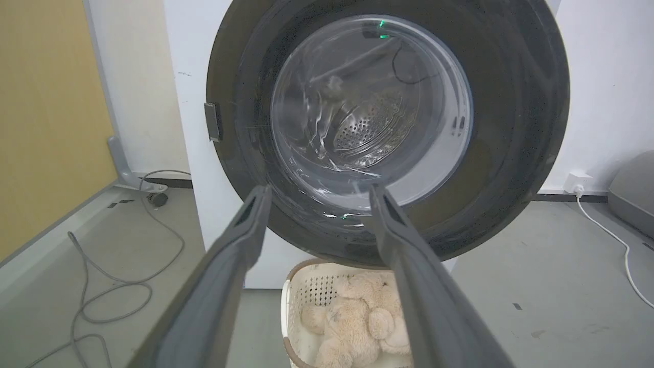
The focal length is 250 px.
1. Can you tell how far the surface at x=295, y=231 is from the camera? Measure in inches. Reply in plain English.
Around 18.9 inches.
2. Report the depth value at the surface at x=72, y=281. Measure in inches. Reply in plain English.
The surface at x=72, y=281 sits about 25.5 inches away.
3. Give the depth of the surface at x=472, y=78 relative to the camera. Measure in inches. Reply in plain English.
The depth is 15.0 inches.
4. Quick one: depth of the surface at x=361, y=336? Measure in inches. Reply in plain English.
The camera is 18.8 inches from the surface at x=361, y=336.
